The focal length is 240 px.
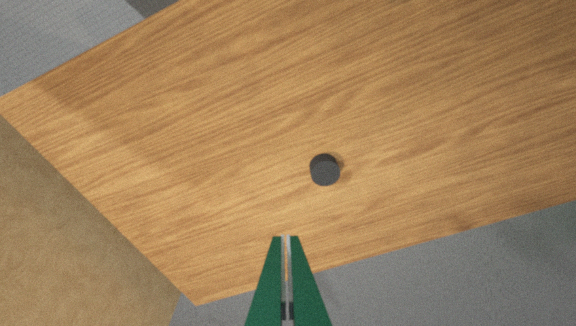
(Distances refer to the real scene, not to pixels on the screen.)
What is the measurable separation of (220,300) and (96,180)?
1.457 meters

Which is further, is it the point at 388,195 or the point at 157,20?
the point at 388,195

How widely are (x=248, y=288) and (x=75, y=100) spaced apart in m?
0.508

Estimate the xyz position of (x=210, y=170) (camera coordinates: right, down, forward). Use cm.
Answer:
(-13.7, 1.4, 42.9)

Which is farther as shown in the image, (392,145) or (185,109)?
(392,145)

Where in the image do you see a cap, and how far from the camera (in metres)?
(324, 170), 0.398 metres

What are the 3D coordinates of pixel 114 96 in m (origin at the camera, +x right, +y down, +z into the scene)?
(-0.260, -0.100, 0.364)

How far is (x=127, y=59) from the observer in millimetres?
340

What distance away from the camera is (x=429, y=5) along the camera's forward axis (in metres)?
0.314

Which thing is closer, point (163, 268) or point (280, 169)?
point (280, 169)

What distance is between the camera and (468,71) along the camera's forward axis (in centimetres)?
35.5

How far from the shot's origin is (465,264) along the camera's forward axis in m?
1.463

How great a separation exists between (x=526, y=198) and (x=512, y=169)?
0.283ft

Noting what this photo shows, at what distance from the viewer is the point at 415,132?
1.310ft

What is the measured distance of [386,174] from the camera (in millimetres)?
438

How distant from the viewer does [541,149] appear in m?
0.418

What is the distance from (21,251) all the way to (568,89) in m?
0.907

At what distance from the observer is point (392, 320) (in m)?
1.740
